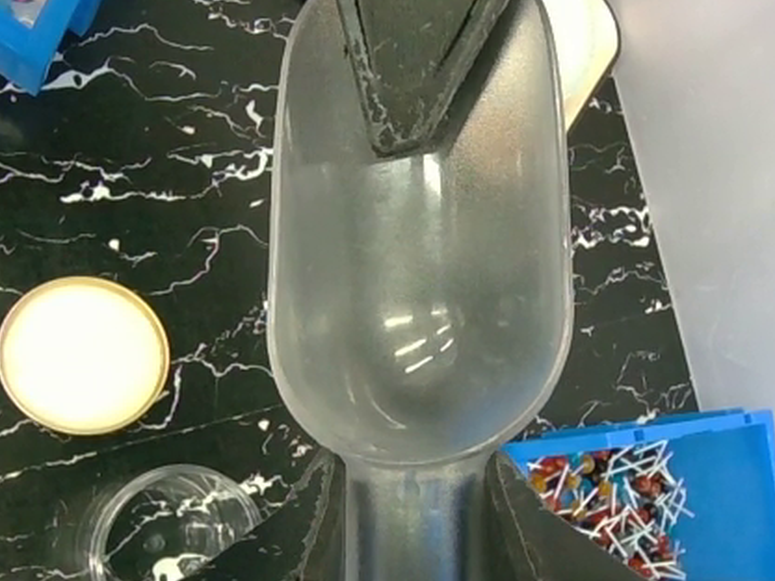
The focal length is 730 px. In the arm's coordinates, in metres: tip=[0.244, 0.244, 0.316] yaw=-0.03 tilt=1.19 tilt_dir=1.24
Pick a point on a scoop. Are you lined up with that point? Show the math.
Scoop: at (422, 286)
Where the gripper would land if lowered straight down: (118, 504)
Gap right in the picture ≈ -0.008 m, after correcting for the viewing angle (in raw pixels, the point is right of the landing spot)
Gap up in the picture ≈ 0.034 m
Picture right, in the arm's axes = (cos(yaw), sin(yaw)) = (cos(-0.03), sin(-0.03)) = (1.000, -0.030)
Picture up, in the arm's axes = (-sin(yaw), cos(yaw)) = (0.030, 1.000)
Move = gap right * picture right + gap up * picture up = -0.008 * (1.000, -0.030) + 0.034 * (0.030, 1.000) = (-0.007, 0.034) m
Target = tip + move = (0.244, 0.244) + (-0.007, 0.034) = (0.237, 0.278) m
Distance to move = sqrt((-0.007)^2 + 0.034^2) = 0.035 m
Lined up (within 0.02 m)? 0.035 >= 0.02, so no
